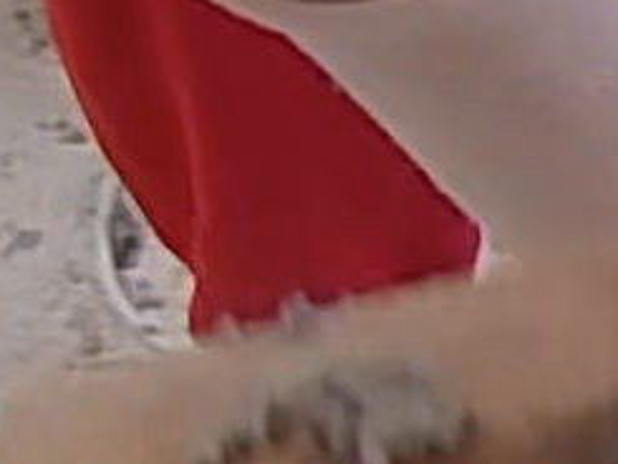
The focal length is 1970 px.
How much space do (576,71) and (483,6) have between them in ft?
0.074

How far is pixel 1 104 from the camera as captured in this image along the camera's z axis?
1150 mm

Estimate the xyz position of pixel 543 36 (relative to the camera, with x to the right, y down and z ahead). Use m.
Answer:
(0.040, -0.033, 0.337)

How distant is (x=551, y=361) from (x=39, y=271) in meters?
0.922

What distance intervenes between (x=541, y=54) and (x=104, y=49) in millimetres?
271

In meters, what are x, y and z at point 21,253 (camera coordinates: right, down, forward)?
(-0.156, 0.012, 1.064)

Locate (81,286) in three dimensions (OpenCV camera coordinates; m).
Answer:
(-0.121, 0.029, 1.050)

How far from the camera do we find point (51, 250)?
1.069 meters

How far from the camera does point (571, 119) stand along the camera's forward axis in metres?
0.348

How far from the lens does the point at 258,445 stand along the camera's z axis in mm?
156

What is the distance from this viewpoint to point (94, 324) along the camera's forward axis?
3.372 ft

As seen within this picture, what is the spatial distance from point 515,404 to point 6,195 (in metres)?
0.968

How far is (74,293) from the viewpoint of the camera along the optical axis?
3.430 feet

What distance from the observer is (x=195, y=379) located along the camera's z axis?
0.168m

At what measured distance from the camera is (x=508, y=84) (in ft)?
1.124

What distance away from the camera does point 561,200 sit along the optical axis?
0.358 meters
